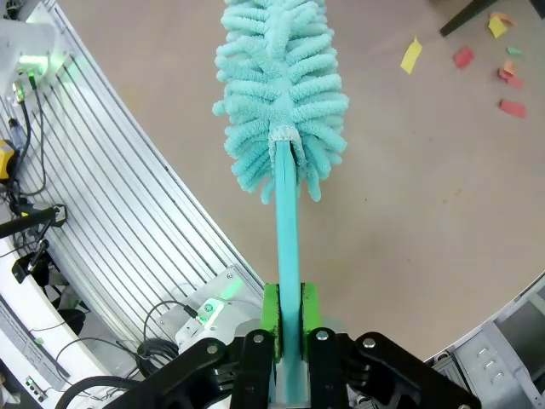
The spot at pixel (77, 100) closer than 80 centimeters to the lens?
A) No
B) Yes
B
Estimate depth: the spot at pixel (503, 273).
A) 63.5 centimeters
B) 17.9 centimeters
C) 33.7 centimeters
C
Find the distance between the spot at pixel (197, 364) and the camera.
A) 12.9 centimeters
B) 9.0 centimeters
B
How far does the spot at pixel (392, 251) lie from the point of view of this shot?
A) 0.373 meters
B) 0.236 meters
A
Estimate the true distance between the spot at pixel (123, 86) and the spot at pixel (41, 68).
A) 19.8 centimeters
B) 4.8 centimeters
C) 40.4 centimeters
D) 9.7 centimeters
C
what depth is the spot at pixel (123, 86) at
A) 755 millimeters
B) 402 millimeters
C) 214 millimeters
B
